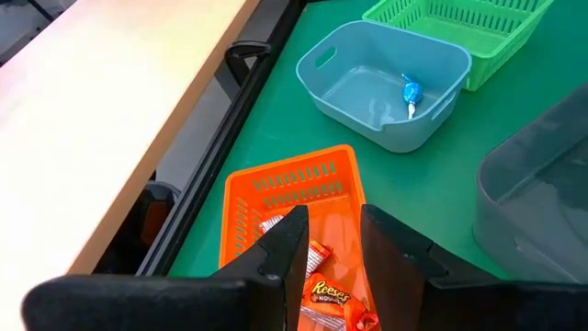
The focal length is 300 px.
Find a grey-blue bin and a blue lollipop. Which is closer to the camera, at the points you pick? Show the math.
Grey-blue bin: at (387, 87), depth: about 33.6 cm
Blue lollipop: at (410, 94), depth: about 30.4 cm
Depths: 30.4 < 33.6
Closer to the camera: blue lollipop
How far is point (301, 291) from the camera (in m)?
0.086
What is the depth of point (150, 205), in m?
0.835
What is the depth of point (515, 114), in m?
0.274
